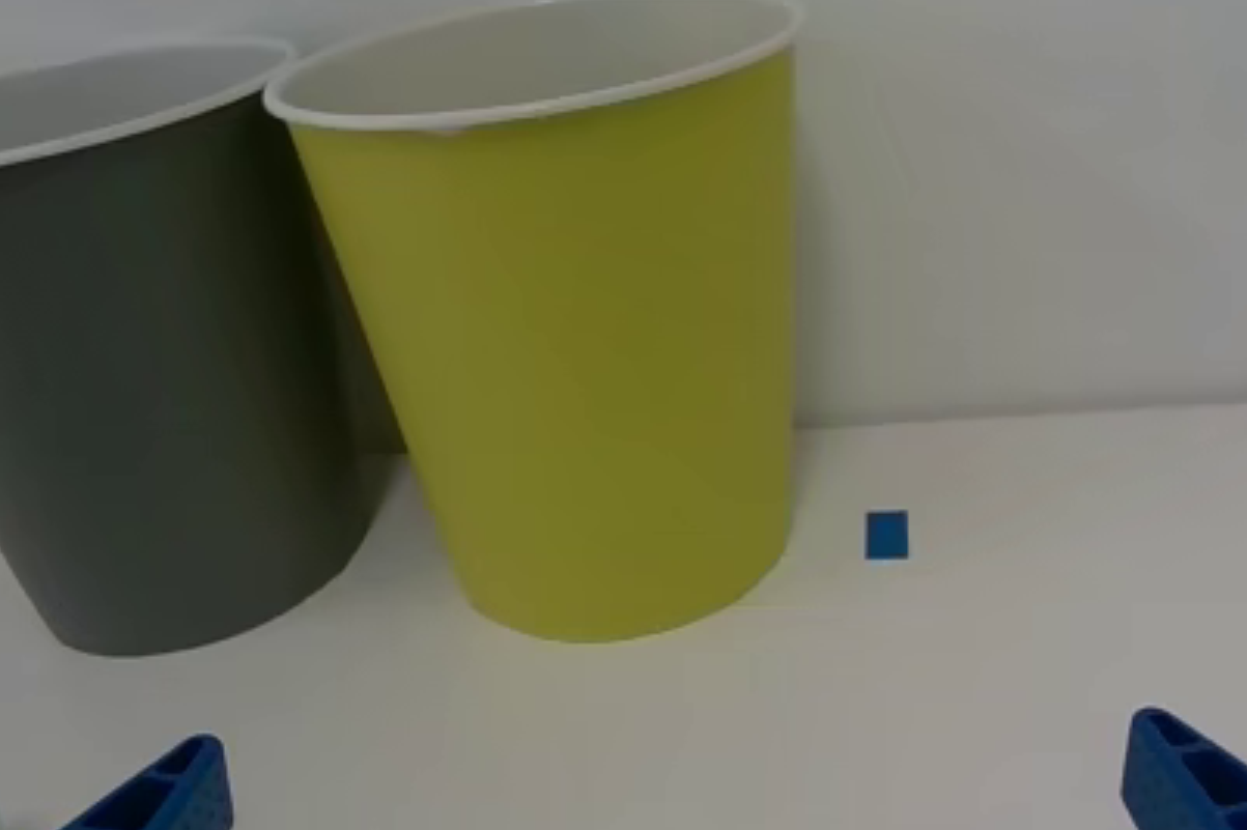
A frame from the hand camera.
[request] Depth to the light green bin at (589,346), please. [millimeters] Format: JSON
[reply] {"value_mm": 443}
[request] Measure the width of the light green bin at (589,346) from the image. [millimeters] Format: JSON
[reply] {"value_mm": 174}
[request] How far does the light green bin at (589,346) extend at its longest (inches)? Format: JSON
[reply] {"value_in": 11.1}
